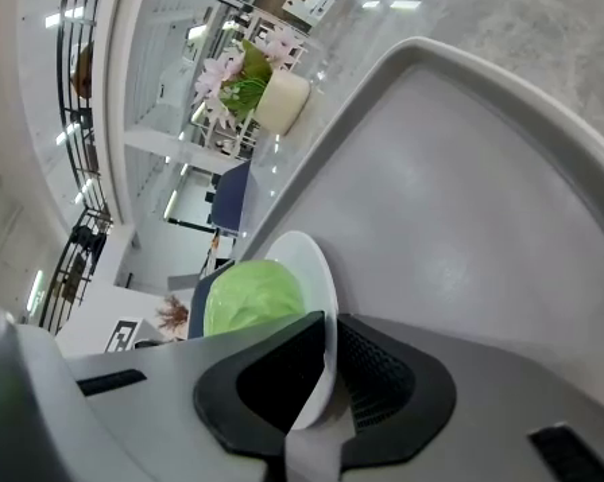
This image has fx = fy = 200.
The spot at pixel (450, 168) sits 0.086 m from the camera.
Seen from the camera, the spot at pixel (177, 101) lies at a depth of 2.027 m.
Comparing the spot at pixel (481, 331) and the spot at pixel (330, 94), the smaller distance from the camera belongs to the spot at pixel (481, 331).
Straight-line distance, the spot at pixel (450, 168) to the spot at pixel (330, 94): 0.238 m.
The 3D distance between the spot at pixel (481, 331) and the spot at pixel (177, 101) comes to 3.093 m.
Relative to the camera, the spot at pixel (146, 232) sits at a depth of 4.940 m.
